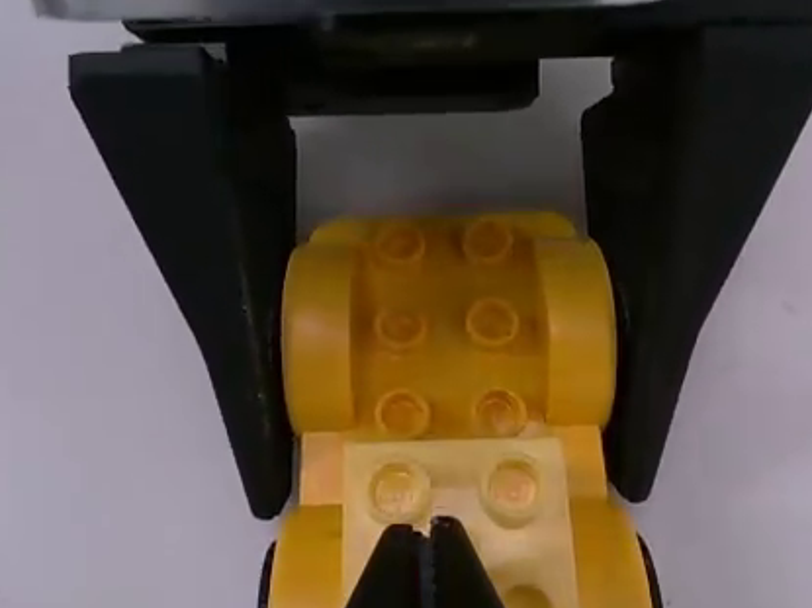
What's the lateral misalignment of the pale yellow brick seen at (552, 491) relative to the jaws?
right 1.9 cm

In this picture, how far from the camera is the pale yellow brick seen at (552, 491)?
11.4 cm

